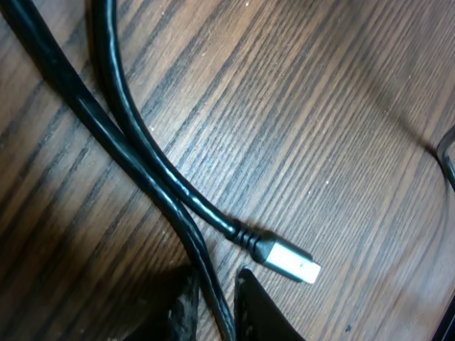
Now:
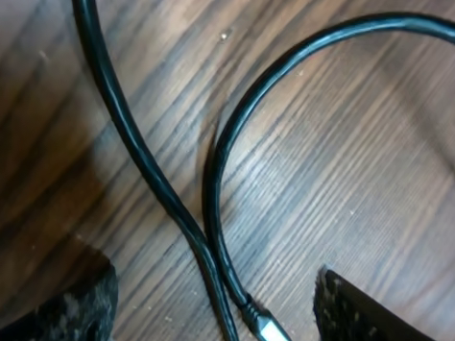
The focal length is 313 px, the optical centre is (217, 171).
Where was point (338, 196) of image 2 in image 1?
[309, 162]
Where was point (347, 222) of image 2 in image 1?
[323, 193]
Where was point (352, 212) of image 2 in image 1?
[327, 181]
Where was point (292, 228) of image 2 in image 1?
[258, 205]
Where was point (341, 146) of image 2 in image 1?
[307, 100]
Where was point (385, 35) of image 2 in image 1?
out of view
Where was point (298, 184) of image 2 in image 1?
[259, 151]
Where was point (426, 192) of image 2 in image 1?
[404, 152]
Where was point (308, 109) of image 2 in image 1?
[262, 53]
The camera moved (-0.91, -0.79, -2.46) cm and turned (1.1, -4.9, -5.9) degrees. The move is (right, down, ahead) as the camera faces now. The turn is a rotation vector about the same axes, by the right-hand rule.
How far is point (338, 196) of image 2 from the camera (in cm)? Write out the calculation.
Same point in image 1: (309, 162)
Lens distortion: small
With the camera's turn undone = (309, 162) rotated by (-1.1, 4.9, 5.9) degrees = (339, 179)
Parallax in y = 179 − 196 = -17 px
Pixels from centre = 179 − 171 = 8 px
Depth = (focal length × move down − pixels from centre × move ahead) / parallax = (313 × (-0.79) − 8 × (-2.46)) / (-17) = (-247.27 − (-19.68)) / (-17) = -227.59 / (-17) = 13.4 cm
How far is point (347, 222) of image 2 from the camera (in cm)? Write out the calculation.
Same point in image 1: (323, 193)
Lens distortion: small
With the camera's turn undone = (323, 193) rotated by (-1.1, 4.9, 5.9) degrees = (351, 212)
Parallax in y = 212 − 222 = -10 px
Pixels from centre = 212 − 171 = 41 px
Depth = (focal length × move down − pixels from centre × move ahead) / parallax = (313 × (-0.79) − 41 × (-2.46)) / (-10) = (-247.27 − (-100.86)) / (-10) = -146.41 / (-10) = 14.6 cm
